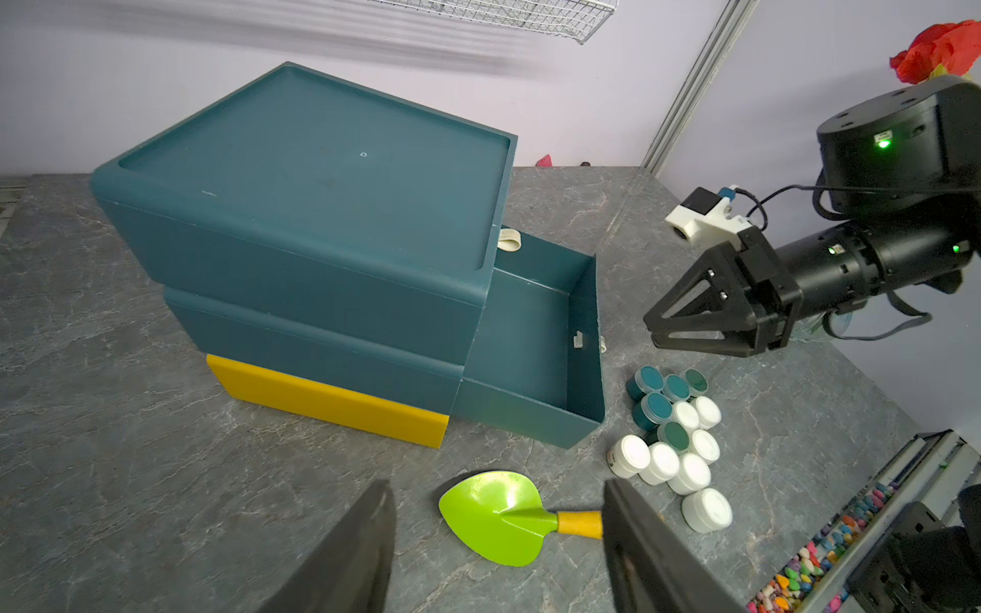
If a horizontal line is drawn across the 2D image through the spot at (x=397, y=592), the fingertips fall above it.
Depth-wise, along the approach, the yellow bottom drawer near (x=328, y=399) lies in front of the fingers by 16.7 centimetres.
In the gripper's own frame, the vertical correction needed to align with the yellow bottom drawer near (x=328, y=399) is 11.6 centimetres down.
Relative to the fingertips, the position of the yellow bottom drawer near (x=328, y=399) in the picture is higher.
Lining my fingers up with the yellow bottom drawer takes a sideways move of 14.3 centimetres to the left.
